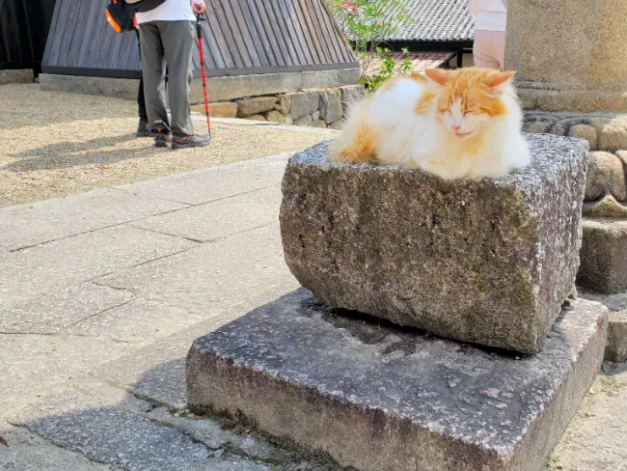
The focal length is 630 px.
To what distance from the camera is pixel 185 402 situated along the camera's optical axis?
6.16 feet

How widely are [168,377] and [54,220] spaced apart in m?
1.97

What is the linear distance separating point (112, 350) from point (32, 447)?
0.56 meters

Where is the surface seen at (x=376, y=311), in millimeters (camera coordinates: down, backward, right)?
(229, -1902, 191)

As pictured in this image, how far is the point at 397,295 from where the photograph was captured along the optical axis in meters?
1.81

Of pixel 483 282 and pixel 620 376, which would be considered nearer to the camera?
pixel 483 282

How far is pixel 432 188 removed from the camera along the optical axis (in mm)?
1651

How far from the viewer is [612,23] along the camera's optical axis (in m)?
2.47

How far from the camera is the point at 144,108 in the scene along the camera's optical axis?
19.3ft

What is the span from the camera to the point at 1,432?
1.73m

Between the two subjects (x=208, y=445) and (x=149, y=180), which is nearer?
(x=208, y=445)

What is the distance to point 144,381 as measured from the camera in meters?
1.98

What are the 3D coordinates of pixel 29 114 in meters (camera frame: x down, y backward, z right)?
(-1.36, -7.12, -3.18)

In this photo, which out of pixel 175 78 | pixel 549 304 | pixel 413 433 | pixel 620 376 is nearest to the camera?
pixel 413 433

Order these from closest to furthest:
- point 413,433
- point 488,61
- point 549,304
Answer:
1. point 413,433
2. point 549,304
3. point 488,61

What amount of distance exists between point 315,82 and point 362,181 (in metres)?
8.47

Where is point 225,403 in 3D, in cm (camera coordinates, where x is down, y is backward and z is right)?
(48, -180, -25)

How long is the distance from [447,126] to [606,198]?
3.73ft

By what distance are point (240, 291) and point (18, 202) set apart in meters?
2.10

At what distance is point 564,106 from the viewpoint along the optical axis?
8.57 feet

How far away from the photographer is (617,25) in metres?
2.47

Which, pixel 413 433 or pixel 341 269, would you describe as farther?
pixel 341 269

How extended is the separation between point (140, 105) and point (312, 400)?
4.87 meters
